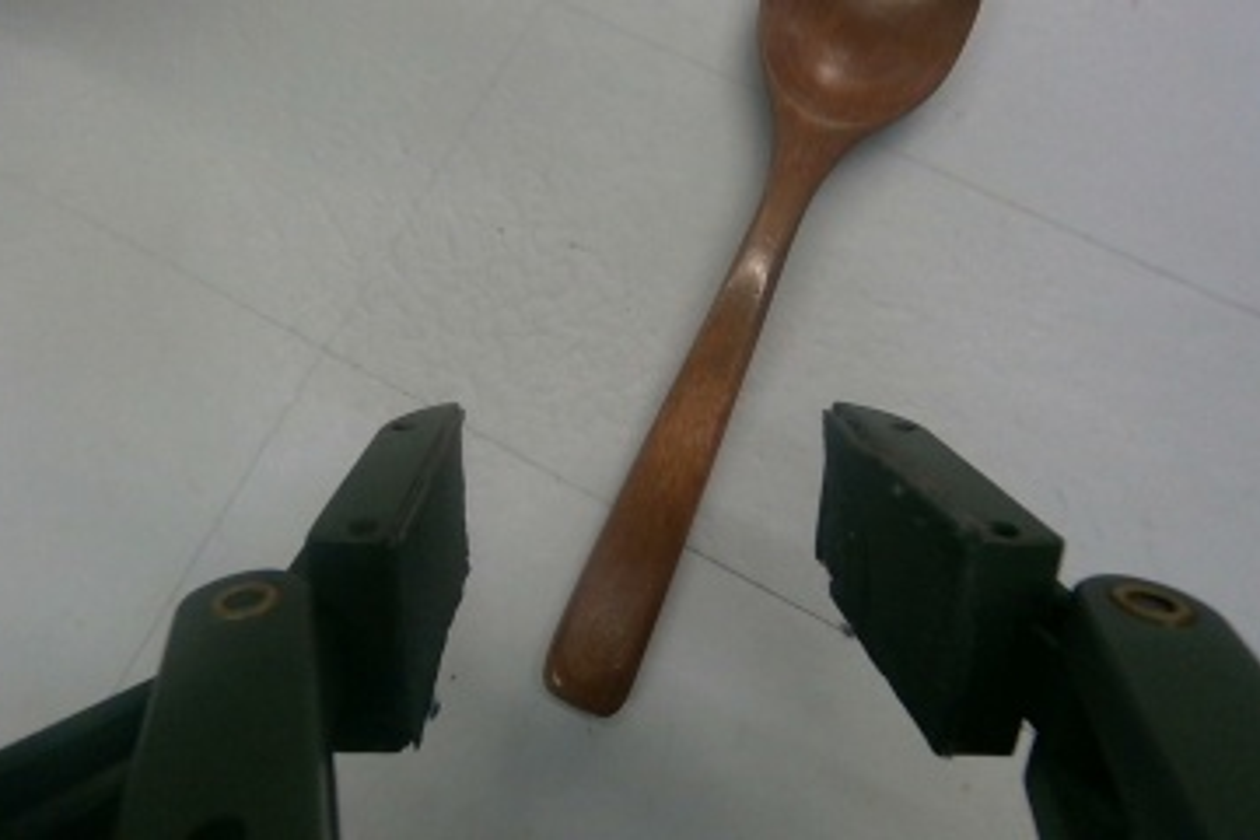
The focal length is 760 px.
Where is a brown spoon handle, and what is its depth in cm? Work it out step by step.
Pixel: (617, 603)
Edge pixels: (575, 706), (806, 131)
Size in pixels = sqrt((806 - 575)**2 + (706 - 131)**2) = 620 px
True size ~ 11.7 cm
Depth = focal length * true size / size in pixels = 760 * 11.7 / 620 = 14.3 cm
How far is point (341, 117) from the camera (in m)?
0.16
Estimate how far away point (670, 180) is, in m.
0.16
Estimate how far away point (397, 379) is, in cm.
15.3
